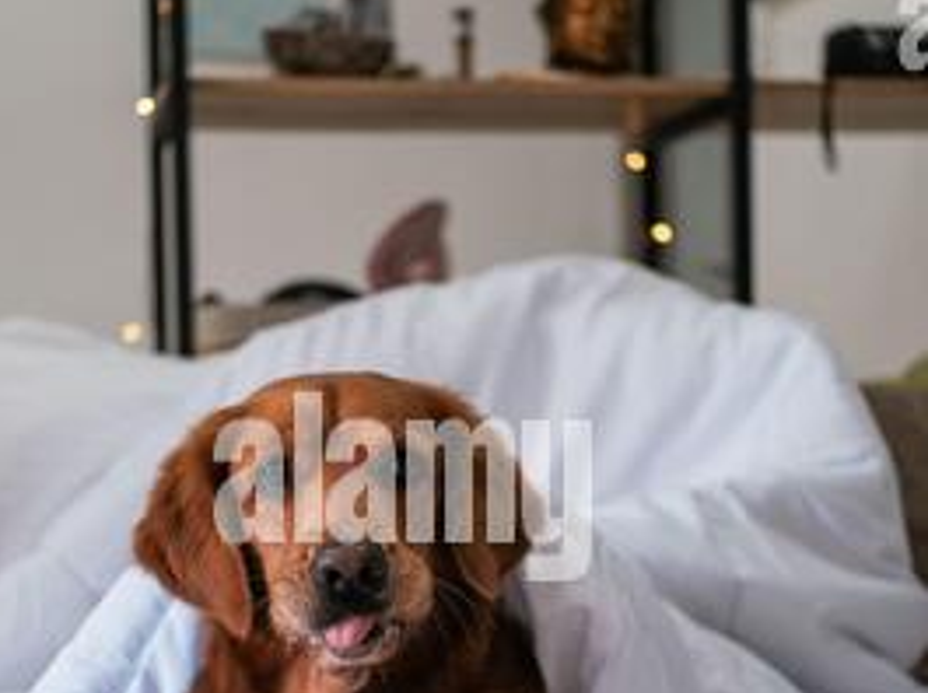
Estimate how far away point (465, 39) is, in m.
3.200
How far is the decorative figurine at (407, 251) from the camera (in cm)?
311.3
